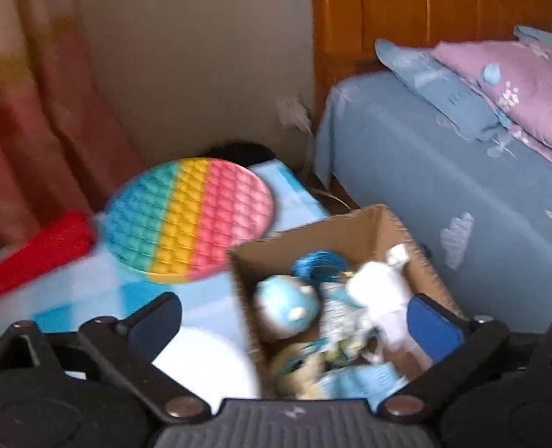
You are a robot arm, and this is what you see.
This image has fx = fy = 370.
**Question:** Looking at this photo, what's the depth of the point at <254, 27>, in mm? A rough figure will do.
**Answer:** 993

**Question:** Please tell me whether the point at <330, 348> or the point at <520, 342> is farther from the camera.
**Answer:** point at <330, 348>

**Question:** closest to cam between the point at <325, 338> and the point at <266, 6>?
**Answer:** point at <325, 338>

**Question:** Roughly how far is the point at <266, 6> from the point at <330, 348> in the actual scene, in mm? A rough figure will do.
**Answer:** 1017

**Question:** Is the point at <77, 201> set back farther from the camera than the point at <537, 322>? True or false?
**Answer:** True

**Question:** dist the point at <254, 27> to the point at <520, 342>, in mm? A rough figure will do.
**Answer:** 1110

